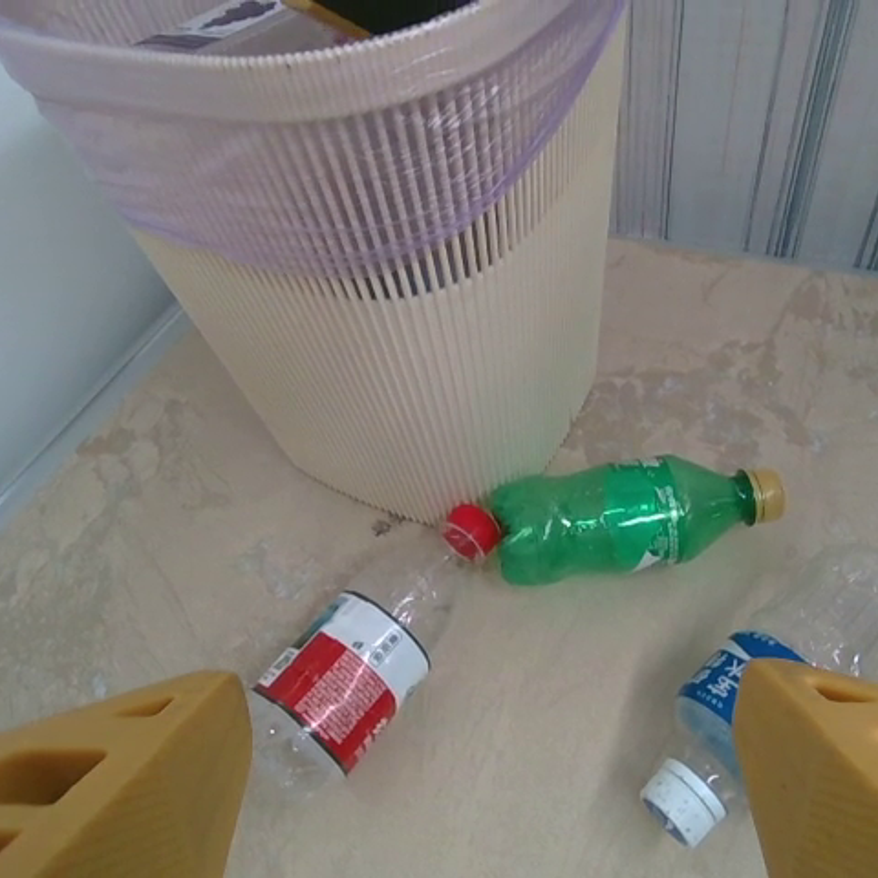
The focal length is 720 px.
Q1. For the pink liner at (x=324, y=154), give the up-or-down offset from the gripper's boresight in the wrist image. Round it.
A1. 2 in up.

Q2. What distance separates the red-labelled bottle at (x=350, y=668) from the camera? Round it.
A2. 13 in from the camera.

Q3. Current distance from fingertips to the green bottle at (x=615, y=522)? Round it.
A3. Distance is 12 in.

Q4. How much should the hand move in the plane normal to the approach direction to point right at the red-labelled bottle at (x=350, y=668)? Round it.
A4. Move 2 in to the left and 7 in down.

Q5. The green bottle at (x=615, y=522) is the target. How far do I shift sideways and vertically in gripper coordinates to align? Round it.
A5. The alignment correction needed for the green bottle at (x=615, y=522) in the gripper's frame is 3 in to the right and 5 in down.

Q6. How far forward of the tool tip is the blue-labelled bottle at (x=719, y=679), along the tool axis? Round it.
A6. About 7 in along the axis.

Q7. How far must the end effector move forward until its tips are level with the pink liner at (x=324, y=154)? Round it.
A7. It's 7 in.

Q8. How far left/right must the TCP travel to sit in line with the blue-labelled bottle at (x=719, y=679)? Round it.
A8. Looks like 4 in to the right.

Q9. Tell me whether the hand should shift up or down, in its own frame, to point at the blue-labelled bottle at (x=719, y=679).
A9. Shift down.

